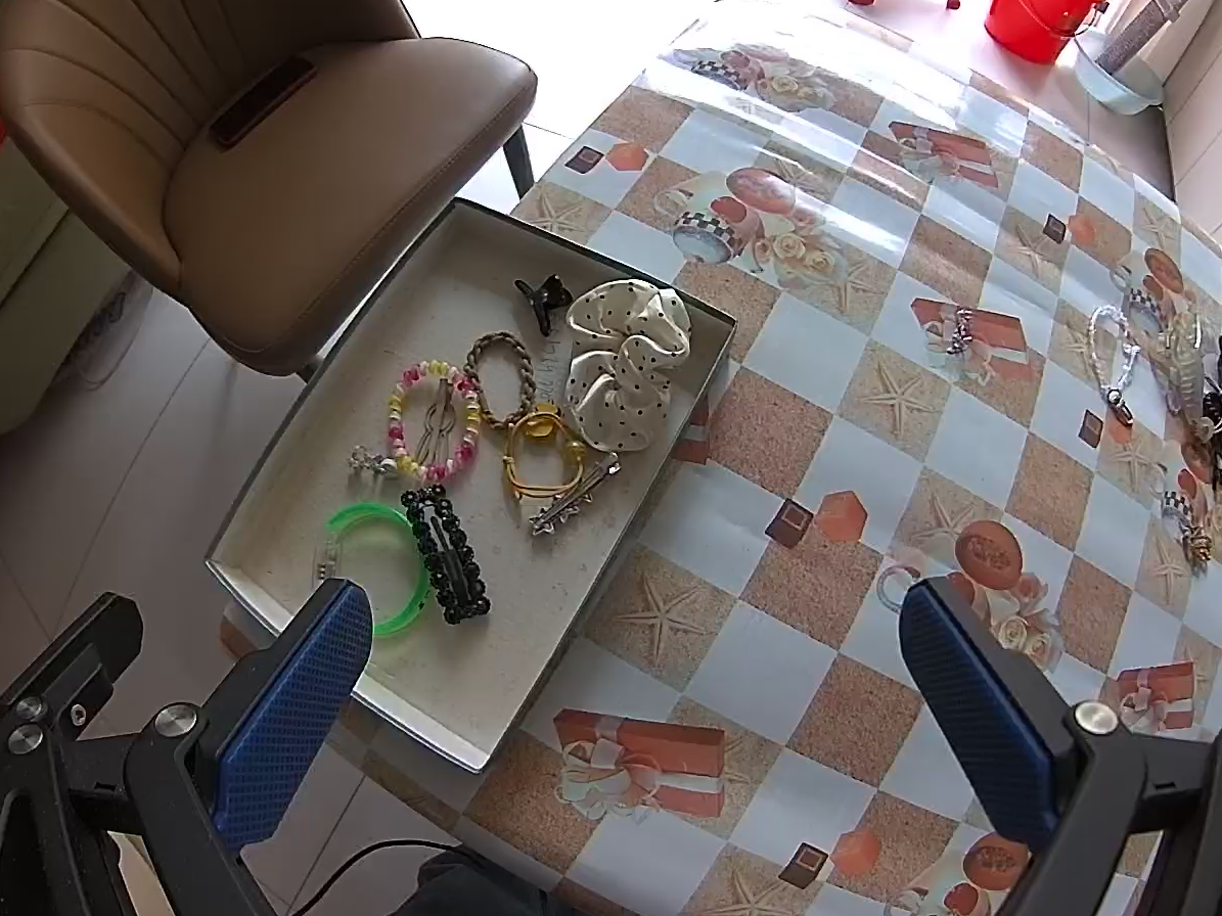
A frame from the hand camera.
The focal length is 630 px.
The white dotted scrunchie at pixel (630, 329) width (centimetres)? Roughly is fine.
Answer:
approx. 6 cm
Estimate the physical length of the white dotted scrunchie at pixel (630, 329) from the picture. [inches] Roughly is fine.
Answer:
approx. 4 in
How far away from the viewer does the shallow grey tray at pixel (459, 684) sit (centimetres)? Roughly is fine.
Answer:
approx. 32 cm
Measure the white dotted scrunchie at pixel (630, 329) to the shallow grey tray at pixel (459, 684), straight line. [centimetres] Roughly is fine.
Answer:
approx. 23 cm
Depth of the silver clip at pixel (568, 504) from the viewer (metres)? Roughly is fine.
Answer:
approx. 0.35 m
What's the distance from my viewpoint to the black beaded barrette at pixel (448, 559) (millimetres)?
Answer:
approx. 330 mm
